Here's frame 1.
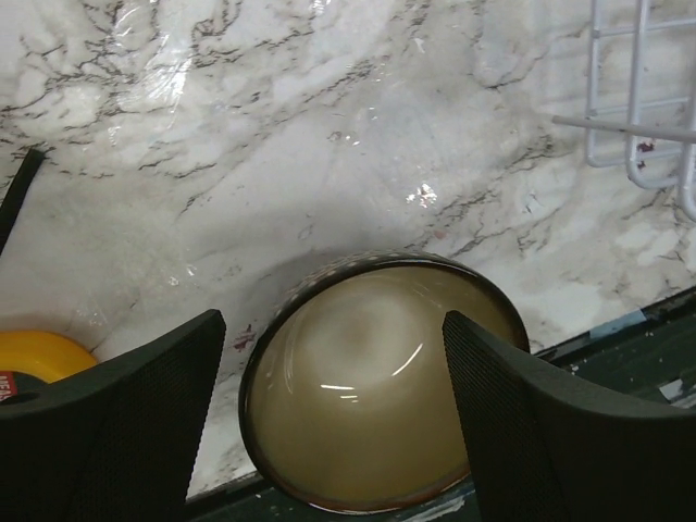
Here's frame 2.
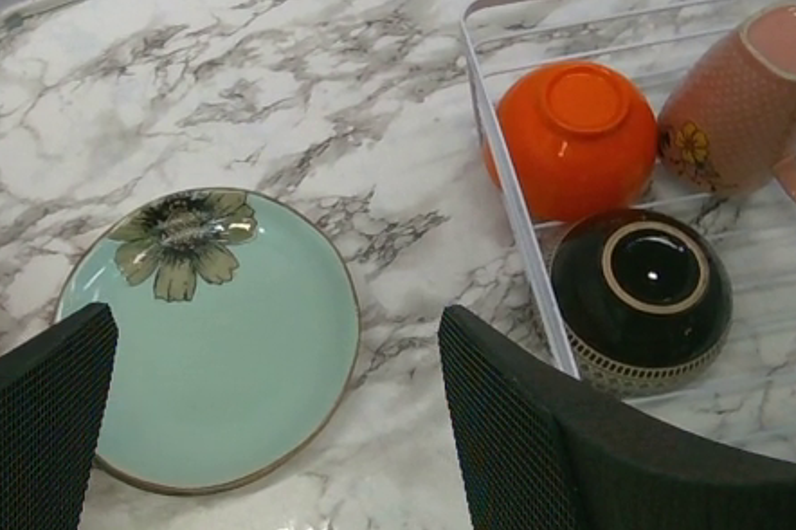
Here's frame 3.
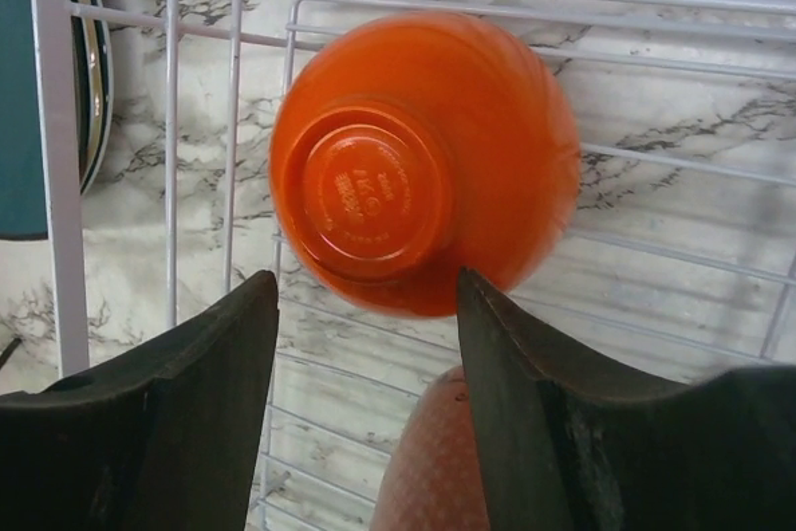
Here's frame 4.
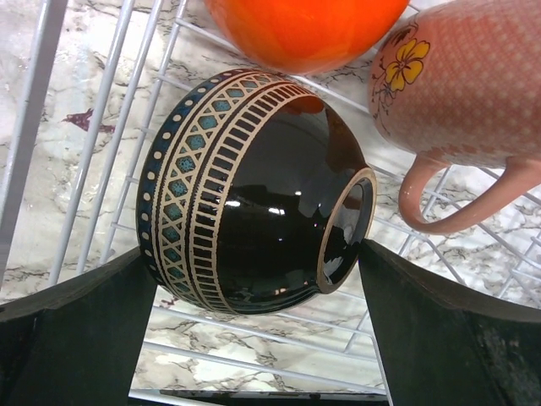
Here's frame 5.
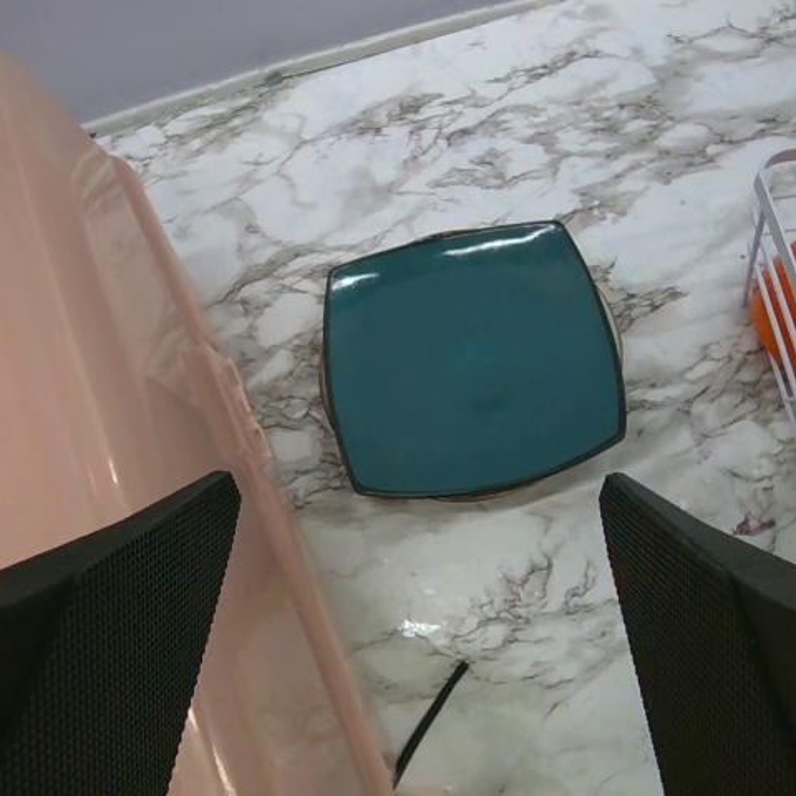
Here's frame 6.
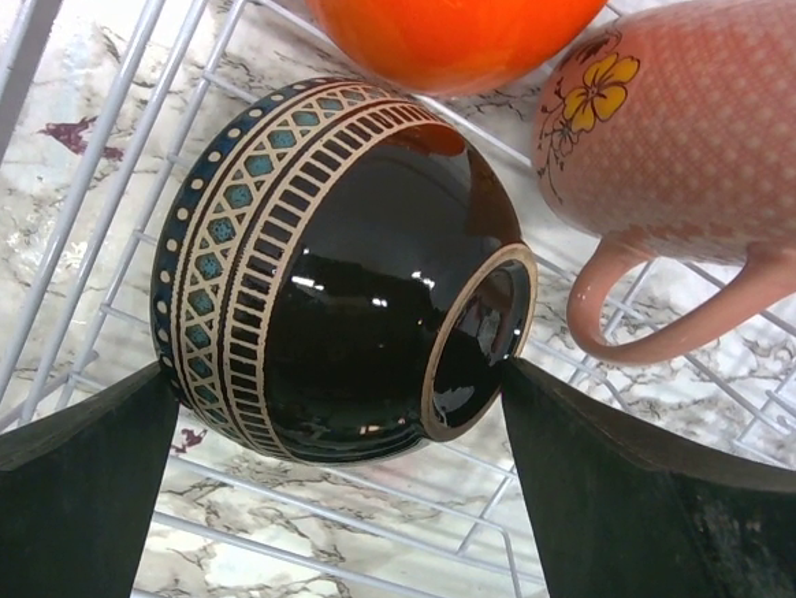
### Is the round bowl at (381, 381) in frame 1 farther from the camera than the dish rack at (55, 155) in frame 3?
Yep

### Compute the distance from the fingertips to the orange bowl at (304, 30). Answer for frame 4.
9.6 cm

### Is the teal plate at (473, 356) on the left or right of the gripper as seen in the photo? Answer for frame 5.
Right

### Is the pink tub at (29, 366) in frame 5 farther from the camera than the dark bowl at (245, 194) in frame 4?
Yep

